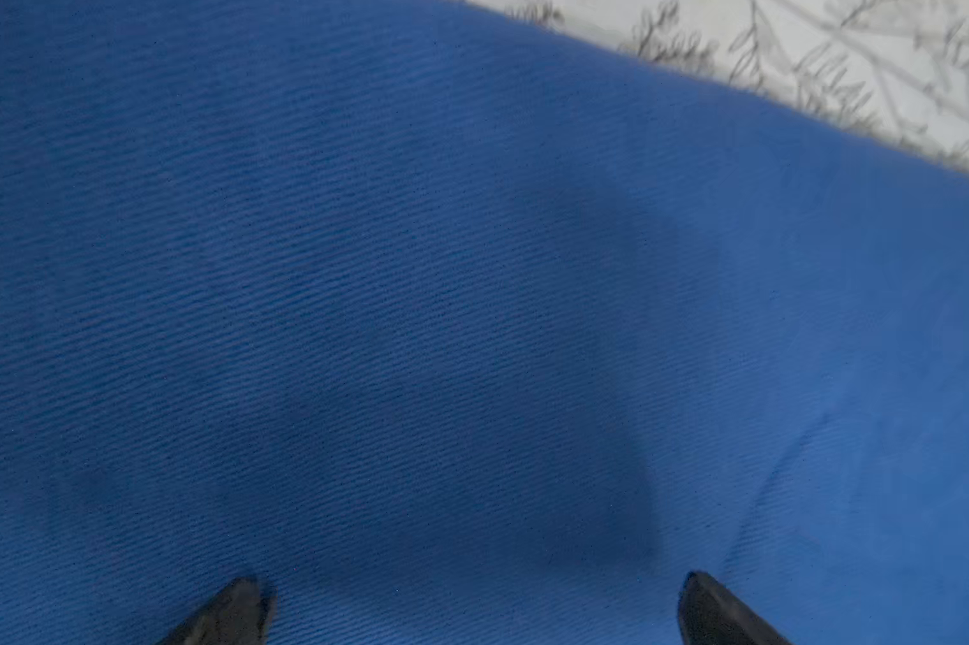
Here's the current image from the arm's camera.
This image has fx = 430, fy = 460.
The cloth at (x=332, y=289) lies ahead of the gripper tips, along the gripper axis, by 22 millimetres.
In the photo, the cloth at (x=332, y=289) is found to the left of the gripper.
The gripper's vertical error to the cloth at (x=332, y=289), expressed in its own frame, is 58 millimetres up.
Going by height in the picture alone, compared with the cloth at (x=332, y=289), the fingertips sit lower.
